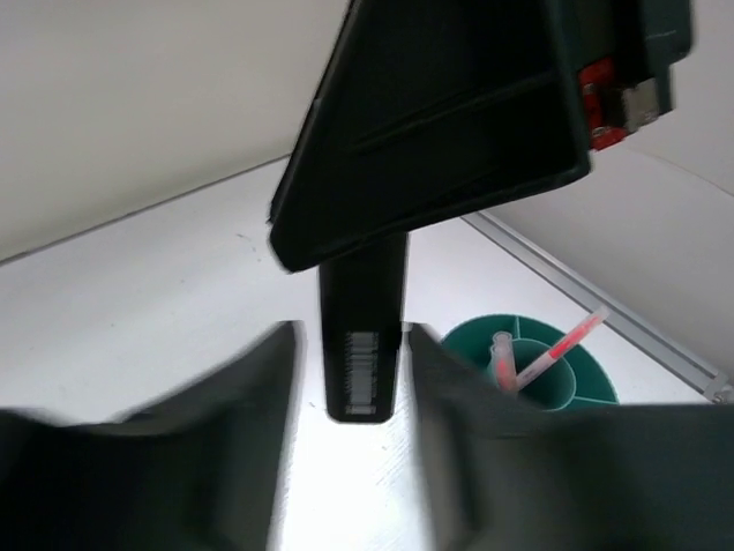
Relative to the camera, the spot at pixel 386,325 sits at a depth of 134 millimeters.
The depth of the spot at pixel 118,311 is 494 millimeters.
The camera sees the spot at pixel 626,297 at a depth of 563 millimeters.
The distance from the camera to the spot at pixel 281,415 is 125 millimeters.
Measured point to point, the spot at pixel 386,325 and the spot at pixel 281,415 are 39 millimeters apart.
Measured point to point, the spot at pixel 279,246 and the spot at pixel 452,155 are 47 millimeters apart.
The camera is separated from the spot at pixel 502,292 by 541 millimeters.
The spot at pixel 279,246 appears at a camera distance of 114 millimeters.
